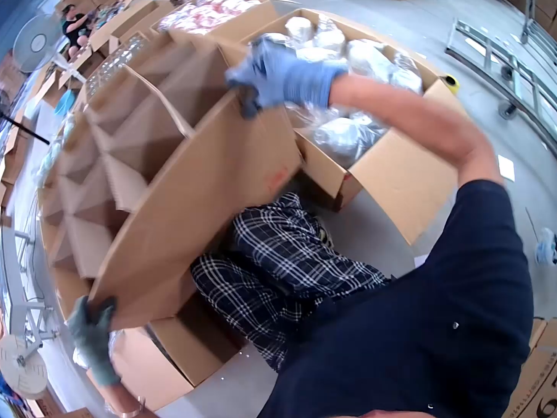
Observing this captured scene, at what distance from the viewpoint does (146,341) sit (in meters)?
0.49

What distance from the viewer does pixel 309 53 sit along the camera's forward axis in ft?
2.27

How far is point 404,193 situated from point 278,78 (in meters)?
0.50

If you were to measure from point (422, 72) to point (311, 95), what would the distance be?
2.148 ft

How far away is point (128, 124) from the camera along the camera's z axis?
35.2 cm

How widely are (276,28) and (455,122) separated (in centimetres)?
84.6

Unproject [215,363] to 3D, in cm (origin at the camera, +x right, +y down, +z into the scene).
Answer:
(-19.8, 47.5, 58.9)

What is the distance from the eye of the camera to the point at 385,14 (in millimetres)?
1251

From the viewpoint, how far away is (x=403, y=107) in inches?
8.37

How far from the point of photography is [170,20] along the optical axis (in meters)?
0.97

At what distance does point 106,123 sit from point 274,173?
41.0 cm

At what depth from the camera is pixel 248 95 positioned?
27.8cm

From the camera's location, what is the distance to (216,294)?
43.9cm

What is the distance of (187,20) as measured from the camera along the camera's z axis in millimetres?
966

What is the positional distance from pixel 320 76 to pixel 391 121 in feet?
0.31

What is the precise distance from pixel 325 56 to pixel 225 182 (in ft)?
2.09

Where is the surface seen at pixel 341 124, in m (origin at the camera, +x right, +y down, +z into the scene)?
(0.164, -0.219, 0.564)

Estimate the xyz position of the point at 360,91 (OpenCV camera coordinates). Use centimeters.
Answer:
(8.9, -12.9, 22.2)
